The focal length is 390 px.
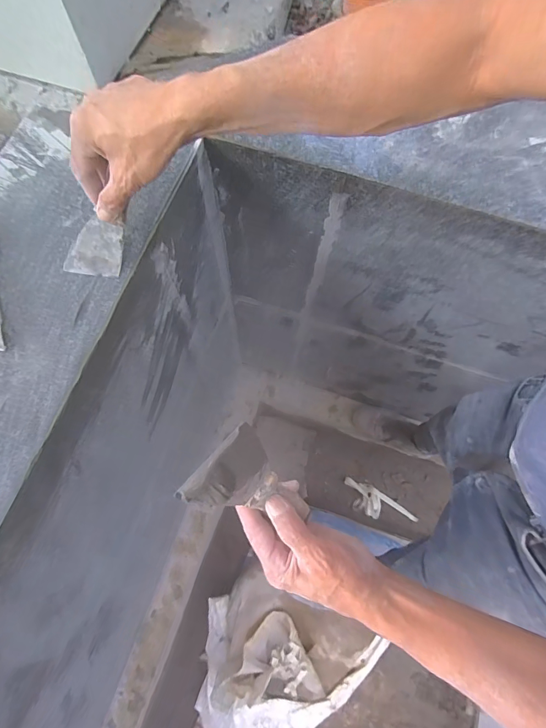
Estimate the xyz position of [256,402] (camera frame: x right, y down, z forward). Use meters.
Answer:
(-0.059, 0.137, 1.375)

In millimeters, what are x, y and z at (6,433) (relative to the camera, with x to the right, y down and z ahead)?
(-258, 67, 377)

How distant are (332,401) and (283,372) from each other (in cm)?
23.7

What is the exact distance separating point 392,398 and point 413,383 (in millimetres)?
215

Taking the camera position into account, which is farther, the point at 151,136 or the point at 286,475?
the point at 286,475

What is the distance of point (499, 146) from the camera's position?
505 millimetres

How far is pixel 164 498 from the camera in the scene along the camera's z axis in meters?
1.22

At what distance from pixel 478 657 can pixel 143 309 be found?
48.4 cm

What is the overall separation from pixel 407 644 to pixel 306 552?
117 mm

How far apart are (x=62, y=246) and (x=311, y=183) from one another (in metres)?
0.32

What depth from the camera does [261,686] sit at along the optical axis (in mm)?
1096

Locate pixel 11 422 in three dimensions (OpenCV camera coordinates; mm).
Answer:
(-256, 57, 380)

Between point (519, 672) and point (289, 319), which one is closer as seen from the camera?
point (519, 672)

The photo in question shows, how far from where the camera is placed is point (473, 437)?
25.42 inches

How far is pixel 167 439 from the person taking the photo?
1.17m

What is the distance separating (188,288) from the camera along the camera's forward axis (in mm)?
622

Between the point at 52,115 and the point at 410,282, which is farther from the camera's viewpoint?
the point at 410,282

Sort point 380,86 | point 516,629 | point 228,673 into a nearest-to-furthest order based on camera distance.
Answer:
point 380,86 → point 516,629 → point 228,673

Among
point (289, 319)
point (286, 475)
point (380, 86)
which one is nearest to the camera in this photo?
point (380, 86)

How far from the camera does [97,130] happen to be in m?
0.33

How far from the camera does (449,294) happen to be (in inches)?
25.23

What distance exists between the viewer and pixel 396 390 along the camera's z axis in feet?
3.82

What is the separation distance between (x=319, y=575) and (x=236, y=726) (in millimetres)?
1247
